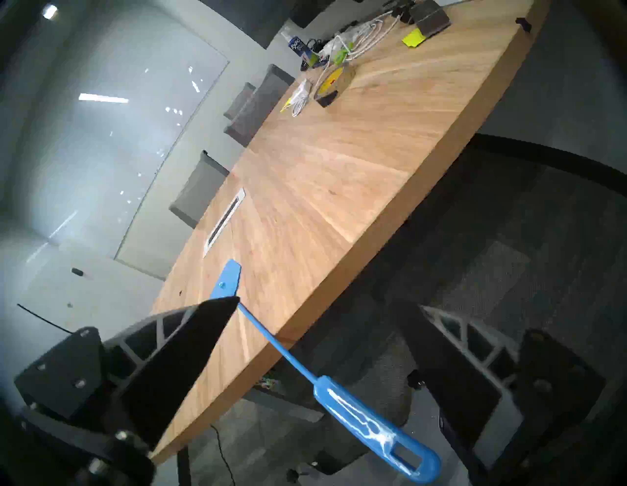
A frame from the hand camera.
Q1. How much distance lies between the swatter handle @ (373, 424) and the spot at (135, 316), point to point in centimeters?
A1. 297.4

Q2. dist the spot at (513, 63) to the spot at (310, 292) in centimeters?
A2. 34.7

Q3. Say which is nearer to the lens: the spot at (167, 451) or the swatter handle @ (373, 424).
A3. swatter handle @ (373, 424)

